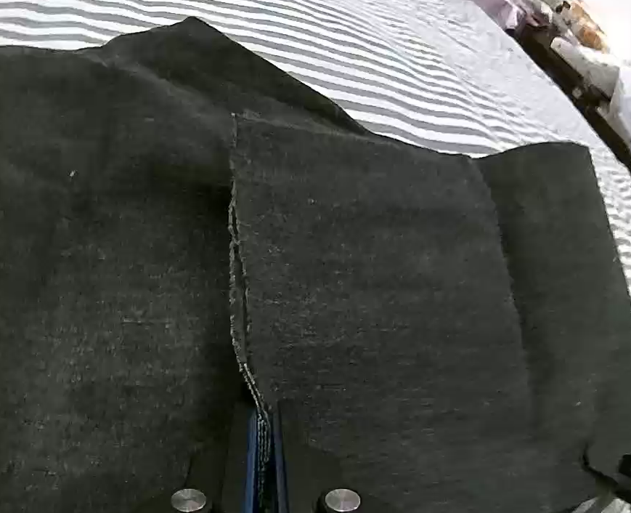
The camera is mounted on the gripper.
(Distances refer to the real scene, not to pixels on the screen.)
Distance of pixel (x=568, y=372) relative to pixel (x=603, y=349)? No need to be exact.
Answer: 3 cm
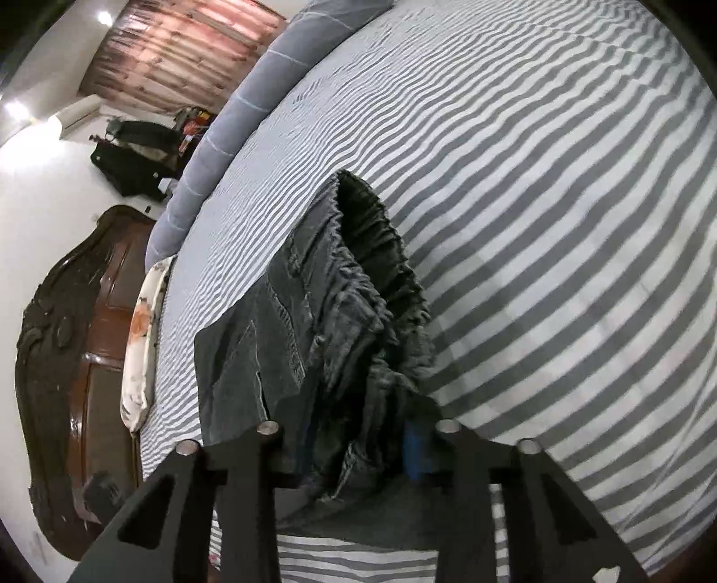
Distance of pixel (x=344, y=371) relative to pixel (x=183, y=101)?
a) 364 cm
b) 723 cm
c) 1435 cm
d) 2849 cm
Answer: a
